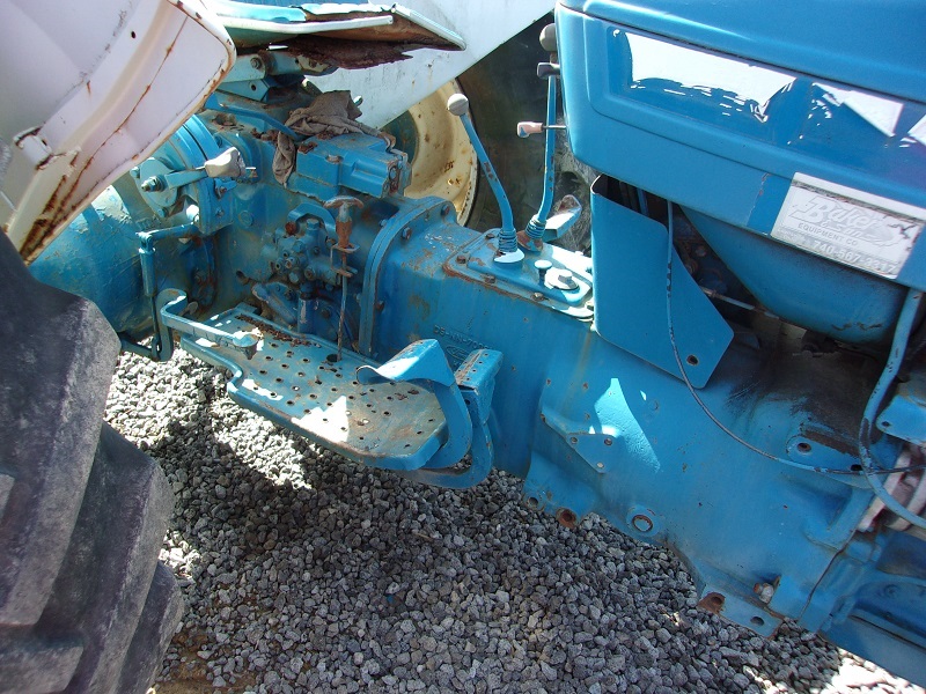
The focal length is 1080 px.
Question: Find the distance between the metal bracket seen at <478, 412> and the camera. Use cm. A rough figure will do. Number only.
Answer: 181

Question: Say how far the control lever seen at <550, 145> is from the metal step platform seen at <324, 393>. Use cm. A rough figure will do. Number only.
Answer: 59

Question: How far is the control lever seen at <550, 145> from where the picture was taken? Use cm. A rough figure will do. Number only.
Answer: 188

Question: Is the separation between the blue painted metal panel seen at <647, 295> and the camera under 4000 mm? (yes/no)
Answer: Yes

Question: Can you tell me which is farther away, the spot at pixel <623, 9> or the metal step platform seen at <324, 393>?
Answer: metal step platform seen at <324, 393>

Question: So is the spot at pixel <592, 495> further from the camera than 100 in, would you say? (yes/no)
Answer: No

